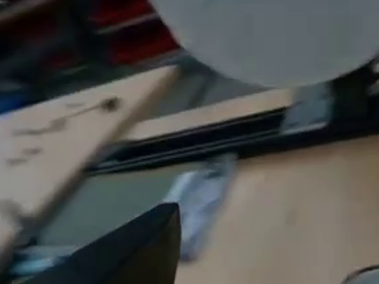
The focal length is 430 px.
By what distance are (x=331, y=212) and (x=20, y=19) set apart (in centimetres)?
375.8

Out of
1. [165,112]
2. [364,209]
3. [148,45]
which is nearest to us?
[364,209]

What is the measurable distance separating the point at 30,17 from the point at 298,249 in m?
3.741

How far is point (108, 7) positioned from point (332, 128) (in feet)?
10.945

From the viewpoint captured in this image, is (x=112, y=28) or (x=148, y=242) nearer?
(x=148, y=242)

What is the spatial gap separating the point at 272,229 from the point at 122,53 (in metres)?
3.381

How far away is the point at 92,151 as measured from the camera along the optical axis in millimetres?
725

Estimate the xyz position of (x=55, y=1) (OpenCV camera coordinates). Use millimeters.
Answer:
(-1025, -1101, 3596)

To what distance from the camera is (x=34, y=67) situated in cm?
377.8

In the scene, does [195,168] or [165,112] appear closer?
[195,168]

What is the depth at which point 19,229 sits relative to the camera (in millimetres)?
525

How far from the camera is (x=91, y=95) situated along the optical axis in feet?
3.497

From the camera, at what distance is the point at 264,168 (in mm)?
461

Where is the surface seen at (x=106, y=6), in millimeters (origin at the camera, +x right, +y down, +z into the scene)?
(-633, -1065, 3513)

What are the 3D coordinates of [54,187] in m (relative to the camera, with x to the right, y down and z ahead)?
(-0.189, 0.066, 0.654)

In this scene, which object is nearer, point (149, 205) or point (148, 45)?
point (149, 205)

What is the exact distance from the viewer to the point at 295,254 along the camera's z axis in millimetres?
331

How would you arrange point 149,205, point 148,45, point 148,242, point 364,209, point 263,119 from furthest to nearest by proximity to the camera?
1. point 148,45
2. point 263,119
3. point 149,205
4. point 364,209
5. point 148,242

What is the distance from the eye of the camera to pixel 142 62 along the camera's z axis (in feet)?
11.811

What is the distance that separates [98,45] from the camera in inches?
144.77

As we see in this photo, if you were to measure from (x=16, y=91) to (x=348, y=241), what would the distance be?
366.5 cm

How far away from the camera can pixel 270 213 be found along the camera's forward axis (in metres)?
0.389

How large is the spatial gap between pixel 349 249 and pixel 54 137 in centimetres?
68.8
